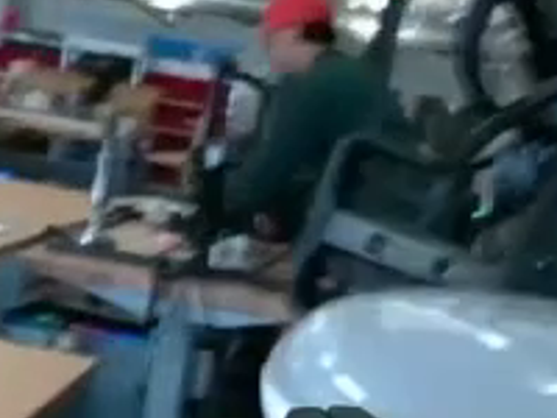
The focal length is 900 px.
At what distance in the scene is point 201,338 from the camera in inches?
88.99

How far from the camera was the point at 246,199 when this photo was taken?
2191 millimetres

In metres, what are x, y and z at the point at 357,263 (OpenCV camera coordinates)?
(0.022, 0.016, 0.260)

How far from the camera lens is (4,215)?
2.540m

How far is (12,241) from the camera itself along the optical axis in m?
2.165

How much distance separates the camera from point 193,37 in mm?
5620

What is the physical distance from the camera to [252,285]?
2116 millimetres

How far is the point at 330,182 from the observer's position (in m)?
0.256

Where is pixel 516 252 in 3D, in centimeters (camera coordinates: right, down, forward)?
(6.2, 1.2, 23.9)

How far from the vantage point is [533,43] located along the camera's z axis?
1.026ft

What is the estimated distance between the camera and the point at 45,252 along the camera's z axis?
2.140 meters

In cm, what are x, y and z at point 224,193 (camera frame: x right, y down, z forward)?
(-13.6, -3.3, 223.5)
